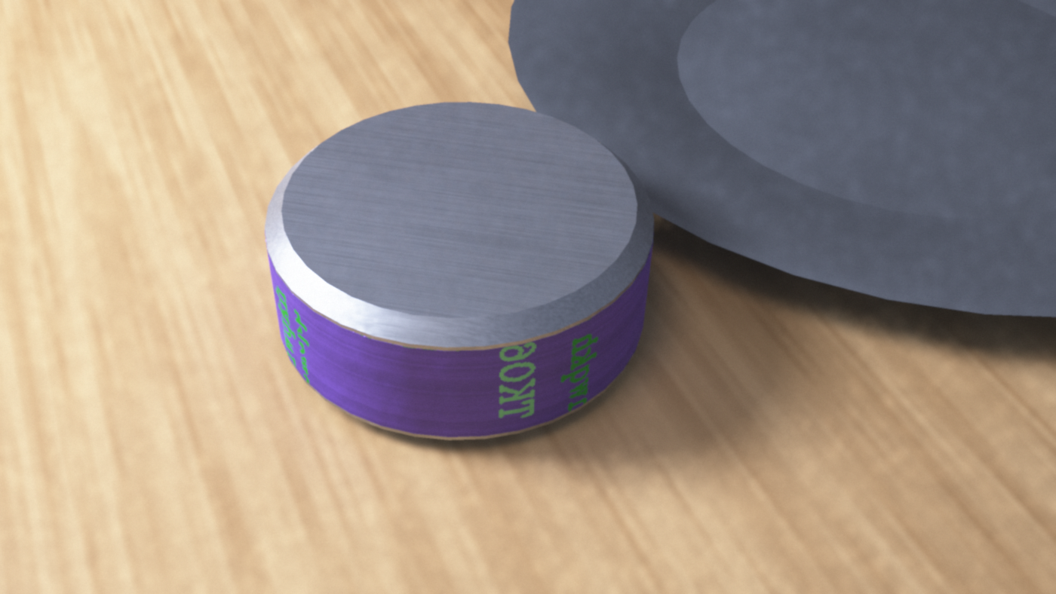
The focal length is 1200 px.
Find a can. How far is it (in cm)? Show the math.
Pixel: (460, 269)
Edges: (270, 270), (649, 270)
Size in pixels = 649 − 270 = 379 px
Real size ≈ 7.9 cm
Distance from the camera = focal length × real size ÷ size in pixels = 1200 × 7.9 ÷ 379 = 25.0 cm
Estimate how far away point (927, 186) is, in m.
0.320
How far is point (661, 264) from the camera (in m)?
0.300
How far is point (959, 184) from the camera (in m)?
0.321
